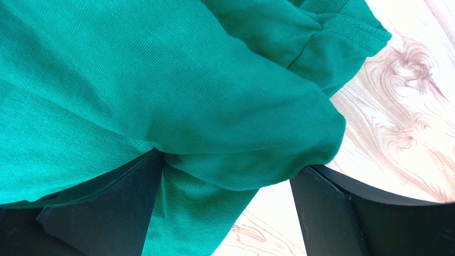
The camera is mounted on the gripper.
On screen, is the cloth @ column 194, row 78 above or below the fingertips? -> The cloth @ column 194, row 78 appears above the fingertips in the photo.
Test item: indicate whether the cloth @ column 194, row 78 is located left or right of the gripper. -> I'm going with left.
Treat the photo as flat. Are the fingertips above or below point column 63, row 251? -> The fingertips appear above point column 63, row 251 in the photo.
